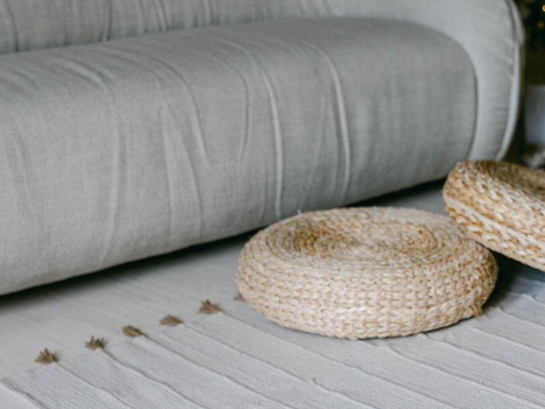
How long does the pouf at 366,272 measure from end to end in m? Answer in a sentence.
The longest side of the pouf at 366,272 is approximately 0.52 m.
